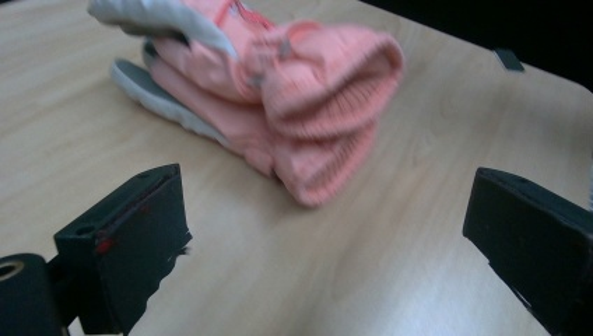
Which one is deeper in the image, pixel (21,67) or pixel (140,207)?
Pixel (21,67).
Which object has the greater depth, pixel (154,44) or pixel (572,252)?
Pixel (154,44).
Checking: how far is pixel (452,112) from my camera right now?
29.1 cm.
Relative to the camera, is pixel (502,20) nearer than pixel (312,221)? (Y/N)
N.
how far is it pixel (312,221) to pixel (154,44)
16.3 cm.
